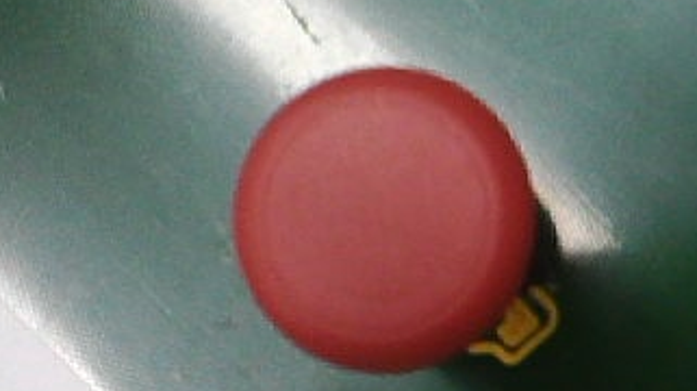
Can I get the width of the red round cap? Measure in centimeters.
Approx. 3.4 cm.
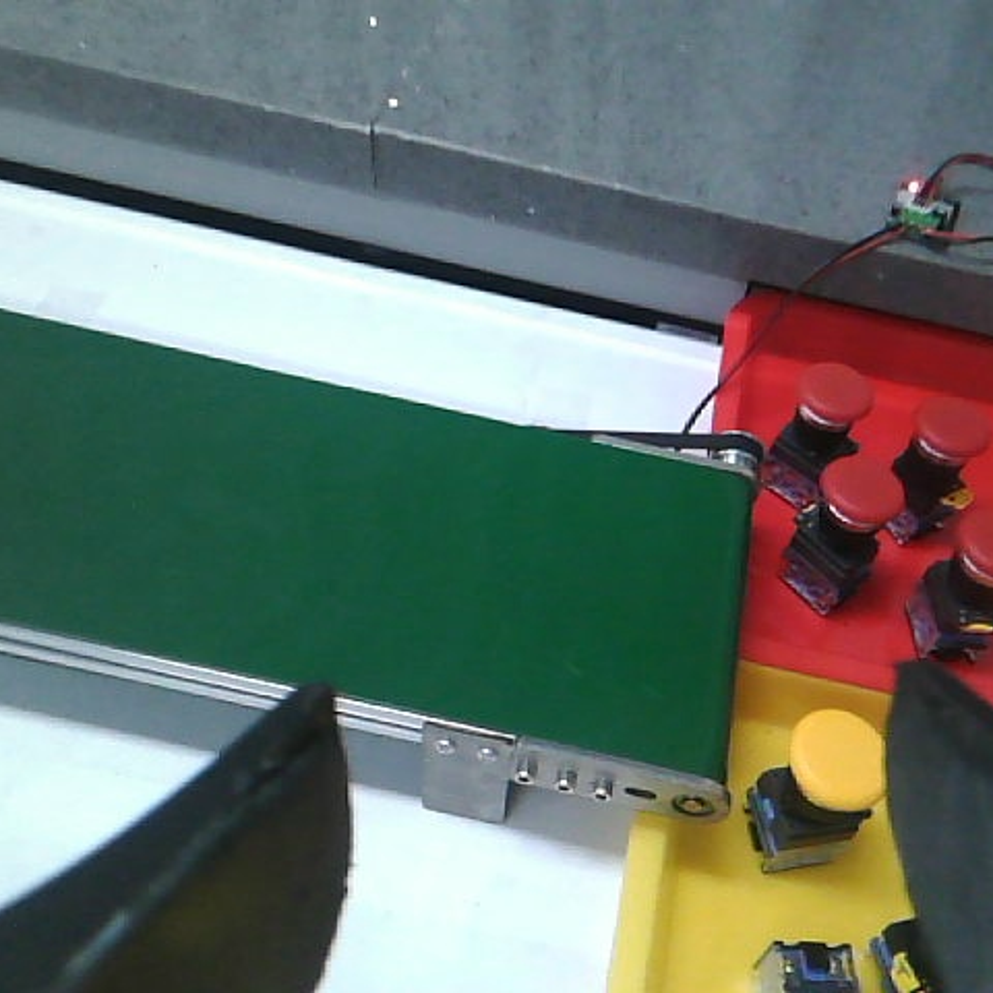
Can I get the width of the red button located at 834,392? Measure in centimeters.
Approx. 3.5 cm.
